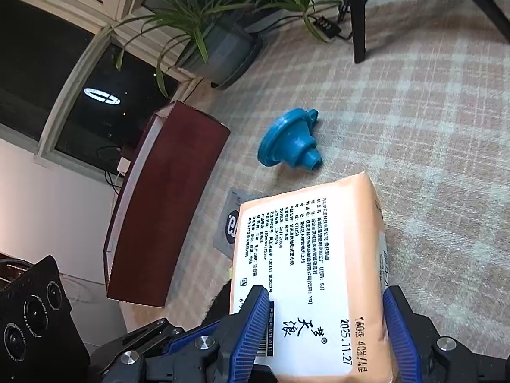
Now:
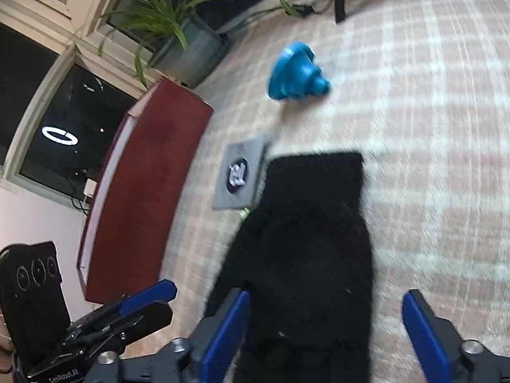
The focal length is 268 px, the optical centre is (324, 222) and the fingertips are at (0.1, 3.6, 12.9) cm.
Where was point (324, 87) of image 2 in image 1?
[314, 164]
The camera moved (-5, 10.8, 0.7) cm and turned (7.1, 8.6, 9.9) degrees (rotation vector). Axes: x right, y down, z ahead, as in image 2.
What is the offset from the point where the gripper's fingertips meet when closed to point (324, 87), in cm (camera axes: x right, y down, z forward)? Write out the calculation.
Same point in image 1: (314, 164)
Lens distortion: too large to triangulate
Estimated depth ≈ 22.7 cm
Right of the camera ≈ 0.0 cm
Down from the camera ≈ -12.5 cm
Offset = (right, down, depth) - fingertips = (0.0, -12.5, 22.7) - (0.1, 3.6, 12.9) = (-0.1, -16.1, 9.8) cm
Between the fingers? no
